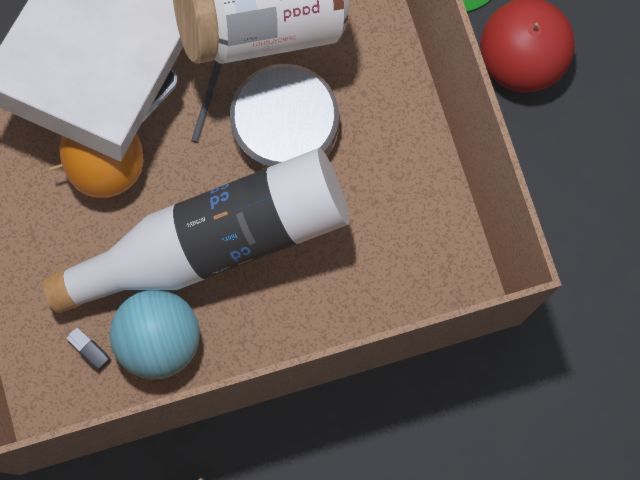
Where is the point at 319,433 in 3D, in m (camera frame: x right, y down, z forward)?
(0.000, 0.148, 0.960)

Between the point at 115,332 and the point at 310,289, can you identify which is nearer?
the point at 115,332

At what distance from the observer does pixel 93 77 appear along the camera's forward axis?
3.000ft

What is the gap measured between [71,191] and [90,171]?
6.4cm

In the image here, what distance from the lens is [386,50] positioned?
1023mm

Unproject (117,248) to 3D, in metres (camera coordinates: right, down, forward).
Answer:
(-0.150, 0.006, 0.930)

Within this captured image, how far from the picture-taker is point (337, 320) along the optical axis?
976 mm

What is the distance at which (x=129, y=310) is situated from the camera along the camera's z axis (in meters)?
0.917

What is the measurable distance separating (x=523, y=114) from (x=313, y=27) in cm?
20.8

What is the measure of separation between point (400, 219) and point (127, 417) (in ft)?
0.970

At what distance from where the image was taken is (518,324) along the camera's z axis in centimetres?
97.6

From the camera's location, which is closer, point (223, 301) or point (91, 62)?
point (91, 62)

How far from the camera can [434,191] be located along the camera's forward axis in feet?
3.273

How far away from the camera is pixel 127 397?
963 millimetres

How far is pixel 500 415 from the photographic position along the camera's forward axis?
3.160 ft

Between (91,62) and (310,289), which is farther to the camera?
(310,289)

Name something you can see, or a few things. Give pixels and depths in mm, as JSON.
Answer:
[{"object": "ball", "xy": [154, 334], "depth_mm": 907}, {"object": "bottle", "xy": [212, 233], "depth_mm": 901}]

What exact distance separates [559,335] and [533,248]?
15.8cm
